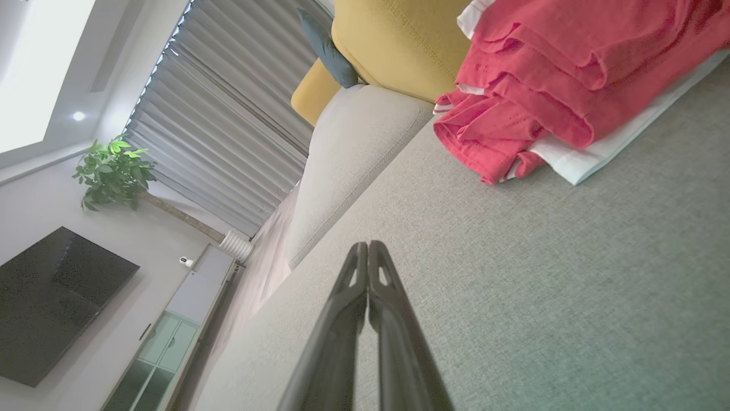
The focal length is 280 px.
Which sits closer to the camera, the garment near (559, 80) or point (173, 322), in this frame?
Should be the garment near (559, 80).
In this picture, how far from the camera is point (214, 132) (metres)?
Roughly 3.522 m from the viewpoint.
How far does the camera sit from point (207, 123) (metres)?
3.469 m from the camera.
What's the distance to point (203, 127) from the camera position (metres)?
The depth is 3.482 m.
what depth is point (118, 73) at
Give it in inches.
120.0 in, roughly.
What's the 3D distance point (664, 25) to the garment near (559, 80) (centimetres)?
5.3 cm or so.
